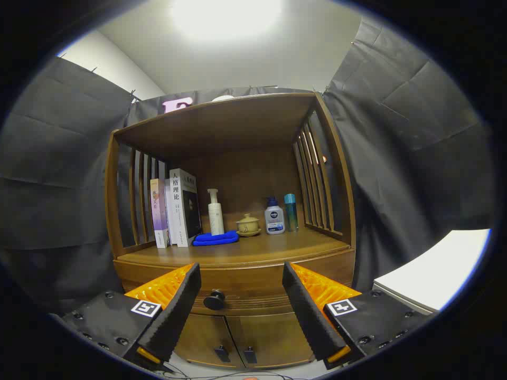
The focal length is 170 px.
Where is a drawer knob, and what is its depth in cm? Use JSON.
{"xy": [213, 301], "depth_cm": 23.5}
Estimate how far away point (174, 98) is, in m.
1.04
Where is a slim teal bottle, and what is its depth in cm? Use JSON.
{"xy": [290, 201], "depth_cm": 54.9}
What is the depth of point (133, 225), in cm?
41.8
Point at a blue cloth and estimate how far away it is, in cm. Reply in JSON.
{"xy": [229, 238], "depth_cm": 48.9}
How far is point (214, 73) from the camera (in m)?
1.69
